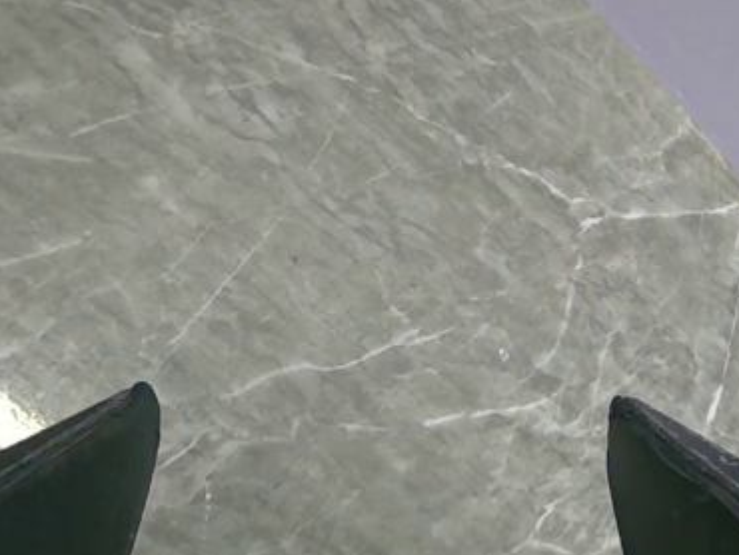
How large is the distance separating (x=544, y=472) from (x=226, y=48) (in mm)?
281

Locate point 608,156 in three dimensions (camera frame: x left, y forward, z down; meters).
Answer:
(-0.160, 0.520, -0.081)

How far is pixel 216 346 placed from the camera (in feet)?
1.184

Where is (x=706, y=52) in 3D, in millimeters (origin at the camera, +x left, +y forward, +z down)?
(-237, 544, -158)

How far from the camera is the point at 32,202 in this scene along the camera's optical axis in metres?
0.348

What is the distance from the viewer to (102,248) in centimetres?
35.4

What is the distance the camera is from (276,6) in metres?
0.440

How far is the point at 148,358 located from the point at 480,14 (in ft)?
1.025

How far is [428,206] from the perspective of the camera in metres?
0.441

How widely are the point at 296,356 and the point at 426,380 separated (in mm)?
71

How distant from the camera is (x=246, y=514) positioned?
13.44 inches

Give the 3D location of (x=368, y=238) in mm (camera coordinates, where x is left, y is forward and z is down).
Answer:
(0, 416, -20)

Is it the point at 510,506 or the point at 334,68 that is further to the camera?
the point at 334,68

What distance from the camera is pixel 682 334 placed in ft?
1.631

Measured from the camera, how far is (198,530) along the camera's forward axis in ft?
1.084

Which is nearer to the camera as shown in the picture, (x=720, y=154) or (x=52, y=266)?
(x=52, y=266)

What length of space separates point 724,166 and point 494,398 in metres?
0.291

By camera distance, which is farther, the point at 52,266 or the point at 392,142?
the point at 392,142

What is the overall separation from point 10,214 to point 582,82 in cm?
36.9

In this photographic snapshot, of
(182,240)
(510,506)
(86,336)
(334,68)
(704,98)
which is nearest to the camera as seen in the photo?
(86,336)

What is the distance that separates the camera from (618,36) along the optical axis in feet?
1.858

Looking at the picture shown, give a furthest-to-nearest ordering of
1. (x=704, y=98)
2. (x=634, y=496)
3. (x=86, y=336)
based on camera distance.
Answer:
1. (x=704, y=98)
2. (x=86, y=336)
3. (x=634, y=496)

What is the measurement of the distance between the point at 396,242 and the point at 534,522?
166 mm
